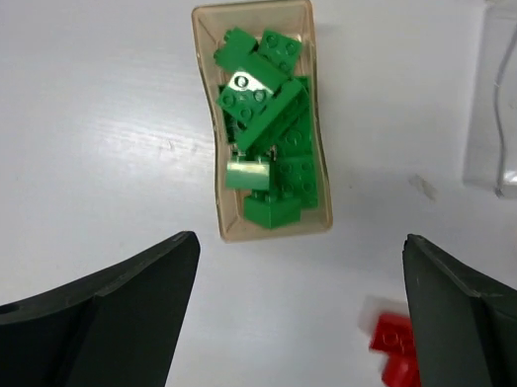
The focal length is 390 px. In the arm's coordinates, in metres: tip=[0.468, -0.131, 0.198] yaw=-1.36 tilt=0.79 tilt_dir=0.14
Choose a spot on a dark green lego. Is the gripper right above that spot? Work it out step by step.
Dark green lego: at (246, 174)
Spot straight below the gripper: (290, 203)
Offset right in the image ≈ -0.031 m
Offset up in the image ≈ 0.022 m
Image right, in the arm's axes = (cos(yaw), sin(yaw)) = (cos(-1.36), sin(-1.36)) = (0.209, -0.978)
Image up, in the arm's axes = (-sin(yaw), cos(yaw)) = (0.978, 0.209)
Move = offset right · image right + offset up · image up = -0.031 · (0.209, -0.978) + 0.022 · (0.978, 0.209) = (0.015, 0.035) m
New position = tip + move = (0.468, -0.131) + (0.015, 0.035) = (0.483, -0.096) m
Distance to move = √(0.015² + 0.035²) = 0.038 m
Lined up (within 0.02 m)? 0.038 ≥ 0.02, so no
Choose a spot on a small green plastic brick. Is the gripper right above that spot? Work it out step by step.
Small green plastic brick: at (277, 47)
Spot straight below the gripper: (290, 203)
Offset right in the image ≈ -0.009 m
Offset up in the image ≈ 0.119 m
Image right, in the arm's axes = (cos(yaw), sin(yaw)) = (cos(-1.36), sin(-1.36)) = (0.209, -0.978)
Image up, in the arm's axes = (-sin(yaw), cos(yaw)) = (0.978, 0.209)
Move = offset right · image right + offset up · image up = -0.009 · (0.209, -0.978) + 0.119 · (0.978, 0.209) = (0.115, 0.034) m
New position = tip + move = (0.468, -0.131) + (0.115, 0.034) = (0.583, -0.097) m
Distance to move = √(0.115² + 0.034²) = 0.120 m
Lined up (within 0.02 m)? 0.120 ≥ 0.02, so no
